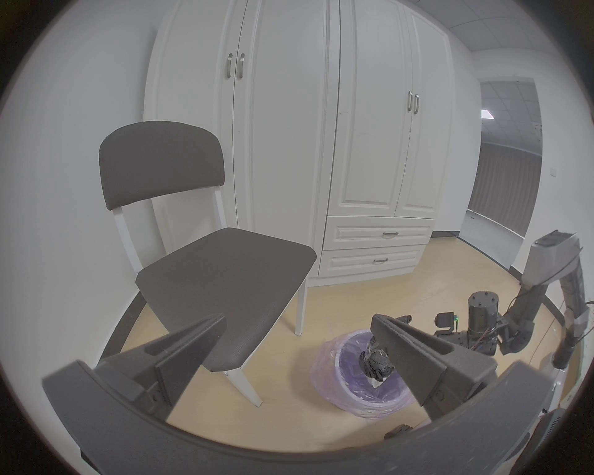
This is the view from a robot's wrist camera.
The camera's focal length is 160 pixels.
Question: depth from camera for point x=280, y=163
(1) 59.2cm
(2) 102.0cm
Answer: (1) 59.2cm

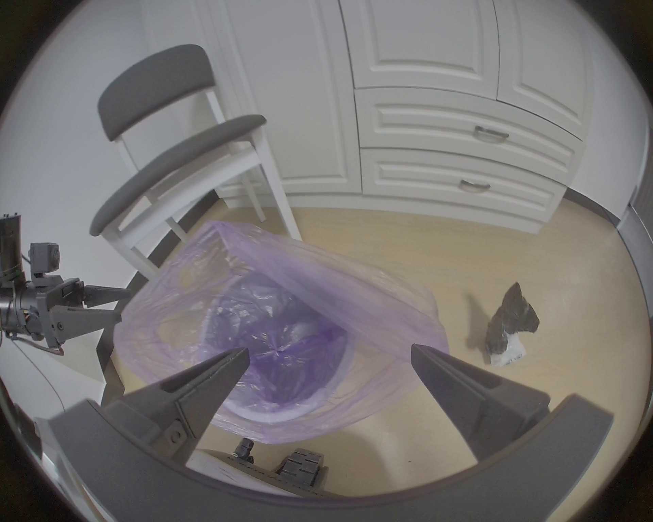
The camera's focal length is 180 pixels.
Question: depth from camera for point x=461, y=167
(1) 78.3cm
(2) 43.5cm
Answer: (2) 43.5cm

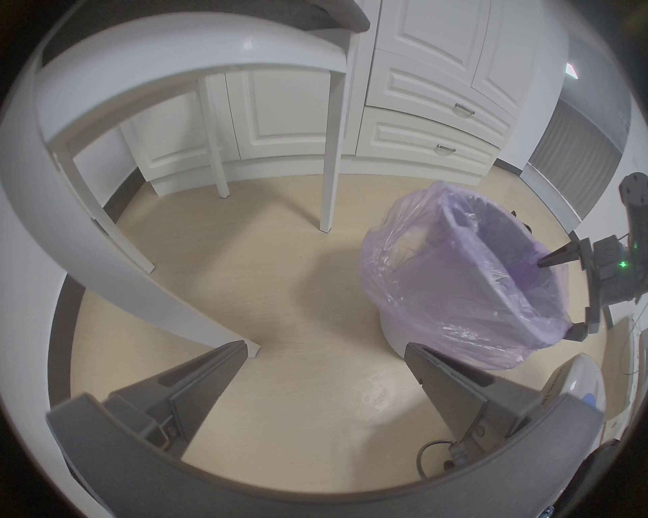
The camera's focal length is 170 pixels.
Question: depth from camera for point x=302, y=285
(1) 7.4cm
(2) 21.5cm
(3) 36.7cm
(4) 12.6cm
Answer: (3) 36.7cm

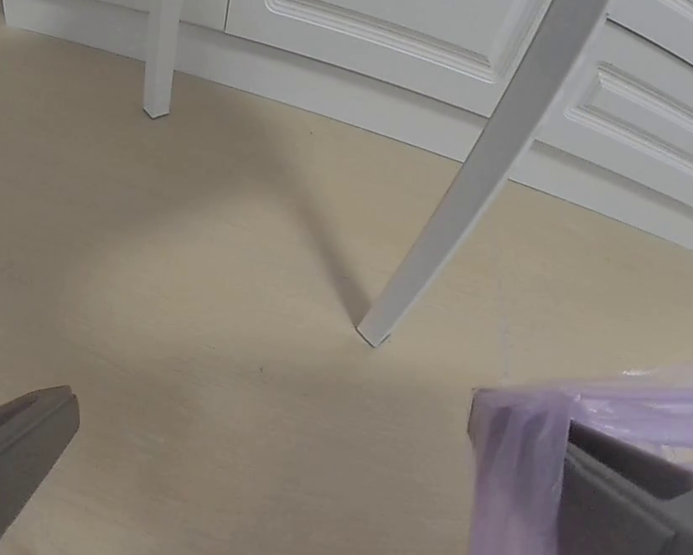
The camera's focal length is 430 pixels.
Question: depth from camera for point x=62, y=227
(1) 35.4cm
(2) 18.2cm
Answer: (1) 35.4cm

